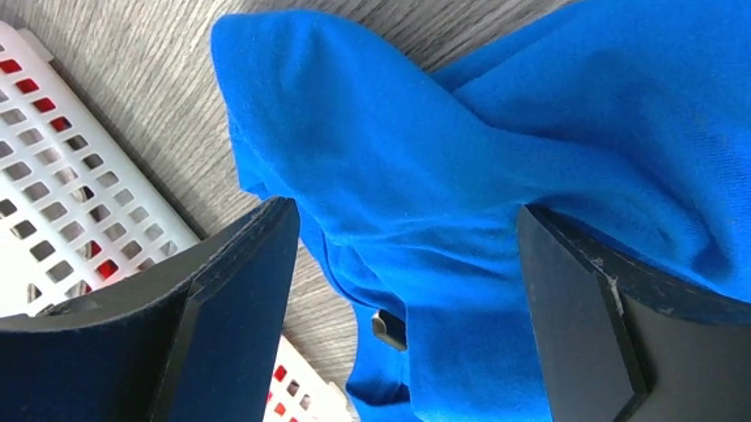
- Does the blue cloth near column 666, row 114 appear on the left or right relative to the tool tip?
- right
